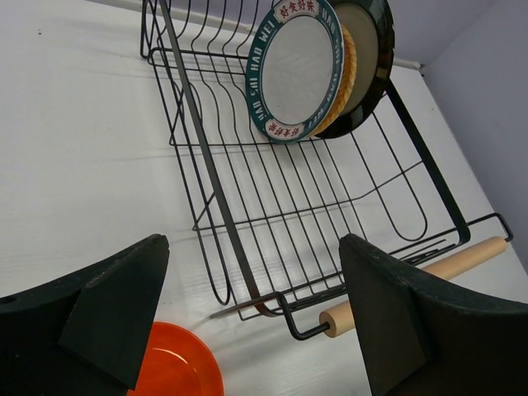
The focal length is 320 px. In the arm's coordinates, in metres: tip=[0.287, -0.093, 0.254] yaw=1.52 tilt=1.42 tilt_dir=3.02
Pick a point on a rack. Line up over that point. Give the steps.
Rack: pixel (274, 206)
Where the gripper would land: (166, 320)
Gap right in the picture ≈ 0.129 m
Gap up in the picture ≈ 0.164 m
Picture right, in the arm's axes = (cos(yaw), sin(yaw)) = (cos(1.52), sin(1.52)) = (0.051, 0.999)
Picture up, in the arm's axes = (-sin(yaw), cos(yaw)) = (-0.999, 0.051)
Move = gap right × picture right + gap up × picture up = 0.129 × (0.051, 0.999) + 0.164 × (-0.999, 0.051) = (-0.157, 0.137) m
New position = tip + move = (0.287, -0.093) + (-0.157, 0.137) = (0.130, 0.044) m
Distance to move = √((-0.157)² + 0.137²) = 0.208 m
Lined up already (within 0.02 m)? 0.208 ≥ 0.02, so no
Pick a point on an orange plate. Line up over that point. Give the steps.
Orange plate: pixel (180, 366)
Where the gripper would land: (166, 320)
Gap right in the picture ≈ 0.020 m
Gap up in the picture ≈ -0.045 m
Picture right, in the arm's axes = (cos(yaw), sin(yaw)) = (cos(1.52), sin(1.52)) = (0.051, 0.999)
Picture up, in the arm's axes = (-sin(yaw), cos(yaw)) = (-0.999, 0.051)
Move = gap right × picture right + gap up × picture up = 0.020 × (0.051, 0.999) + (-0.045) × (-0.999, 0.051) = (0.046, 0.018) m
New position = tip + move = (0.287, -0.093) + (0.046, 0.018) = (0.333, -0.075) m
Distance to move = √(0.046² + 0.018²) = 0.049 m
Lined up already (within 0.02 m)? 0.049 ≥ 0.02, so no
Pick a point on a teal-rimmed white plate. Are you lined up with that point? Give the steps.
Teal-rimmed white plate: pixel (294, 72)
Where the gripper would land: (166, 320)
Gap right in the picture ≈ 0.114 m
Gap up in the picture ≈ 0.326 m
Picture right, in the arm's axes = (cos(yaw), sin(yaw)) = (cos(1.52), sin(1.52)) = (0.051, 0.999)
Picture up, in the arm's axes = (-sin(yaw), cos(yaw)) = (-0.999, 0.051)
Move = gap right × picture right + gap up × picture up = 0.114 × (0.051, 0.999) + 0.326 × (-0.999, 0.051) = (-0.320, 0.131) m
New position = tip + move = (0.287, -0.093) + (-0.320, 0.131) = (-0.033, 0.038) m
Distance to move = √((-0.320)² + 0.131²) = 0.346 m
Lined up (within 0.02 m)? 0.346 ≥ 0.02, so no
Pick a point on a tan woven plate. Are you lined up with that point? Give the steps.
Tan woven plate: pixel (351, 59)
Where the gripper would land: (166, 320)
Gap right in the picture ≈ 0.164 m
Gap up in the picture ≈ 0.308 m
Picture right, in the arm's axes = (cos(yaw), sin(yaw)) = (cos(1.52), sin(1.52)) = (0.051, 0.999)
Picture up, in the arm's axes = (-sin(yaw), cos(yaw)) = (-0.999, 0.051)
Move = gap right × picture right + gap up × picture up = 0.164 × (0.051, 0.999) + 0.308 × (-0.999, 0.051) = (-0.299, 0.180) m
New position = tip + move = (0.287, -0.093) + (-0.299, 0.180) = (-0.012, 0.087) m
Distance to move = √((-0.299)² + 0.180²) = 0.349 m
Lined up (within 0.02 m)? 0.349 ≥ 0.02, so no
